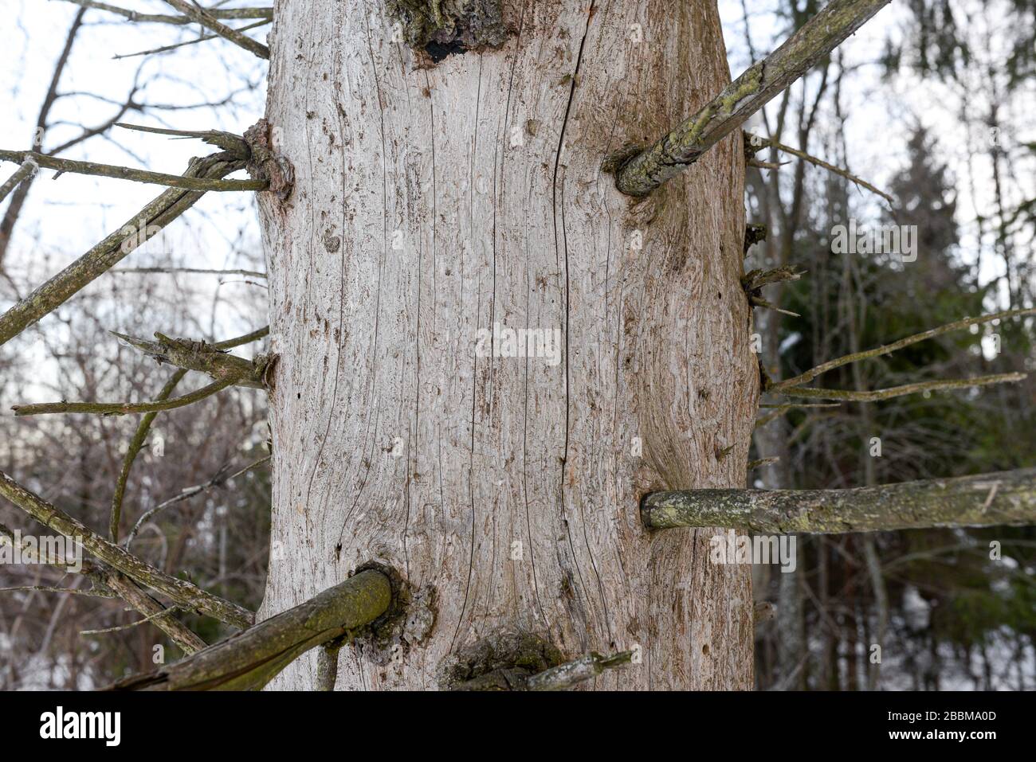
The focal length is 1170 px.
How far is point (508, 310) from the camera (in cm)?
73.7
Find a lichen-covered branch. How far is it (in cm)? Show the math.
Location: (273, 640)
Endpoints: (116, 689), (390, 590)
Apparent size = sqrt((390 - 116)^2 + (689 - 590)^2) = 291 px
True size: about 16.1 cm
Distance from the camera = focal length * true size / apparent size = 1170 * 16.1 / 291 = 64.7 cm
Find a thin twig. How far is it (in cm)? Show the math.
Location: (900, 389)
Endpoints: (782, 393), (1025, 377)
Apparent size = sqrt((1025 - 782)^2 + (393 - 377)^2) = 244 px
True size: about 17.7 cm
Distance from the camera = focal length * true size / apparent size = 1170 * 17.7 / 244 = 84.9 cm
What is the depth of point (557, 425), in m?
0.735
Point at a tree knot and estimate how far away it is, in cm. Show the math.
Location: (268, 161)
Endpoints: (252, 125), (287, 199)
Apparent size = sqrt((287 - 252)^2 + (199 - 125)^2) = 82 px
True size: about 5.6 cm
Distance from the camera = focal length * true size / apparent size = 1170 * 5.6 / 82 = 79.9 cm
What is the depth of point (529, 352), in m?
0.735
